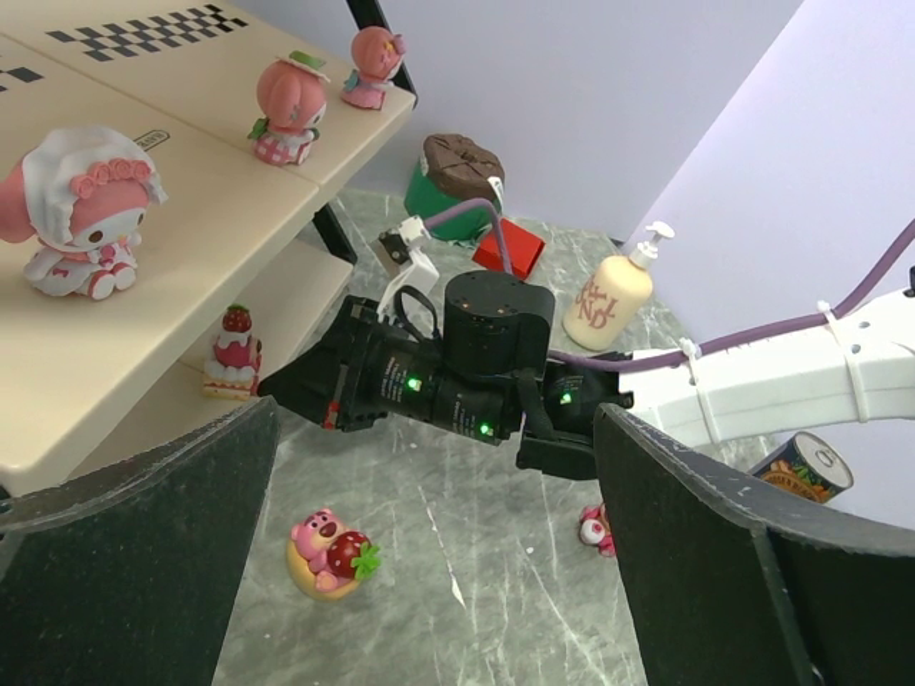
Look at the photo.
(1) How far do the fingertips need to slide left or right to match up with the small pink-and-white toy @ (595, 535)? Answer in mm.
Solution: Right by 135 mm.
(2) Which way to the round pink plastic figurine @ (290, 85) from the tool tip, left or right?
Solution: Left.
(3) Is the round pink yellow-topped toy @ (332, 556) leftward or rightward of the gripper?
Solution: Left.
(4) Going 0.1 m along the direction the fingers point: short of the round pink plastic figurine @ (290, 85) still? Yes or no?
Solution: Yes.
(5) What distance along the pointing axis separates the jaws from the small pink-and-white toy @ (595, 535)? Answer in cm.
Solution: 11.6 cm.
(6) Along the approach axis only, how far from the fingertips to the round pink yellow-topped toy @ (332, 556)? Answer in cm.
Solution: 4.9 cm.
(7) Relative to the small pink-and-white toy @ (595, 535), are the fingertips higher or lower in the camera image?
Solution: Higher.
